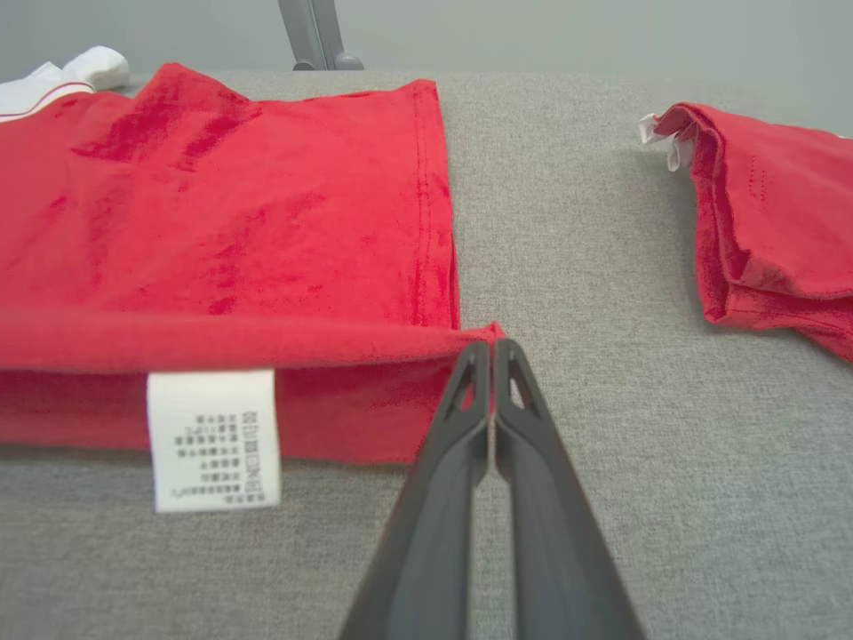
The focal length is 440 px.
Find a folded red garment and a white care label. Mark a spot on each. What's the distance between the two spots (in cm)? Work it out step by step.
Folded red garment: pixel (832, 240), depth ≈ 18.4 cm
White care label: pixel (214, 438), depth ≈ 9.3 cm
Offset in the image plane ≈ 21.9 cm
Depth offset = 18.4 - 9.3 = 9.1 cm
Total distance = √(offset in the image plane² + depth offset²) = √(21.9² + 9.1²) = 23.7 cm
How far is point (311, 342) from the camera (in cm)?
10.6
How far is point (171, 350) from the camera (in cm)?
9.5
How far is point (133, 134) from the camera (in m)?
0.244
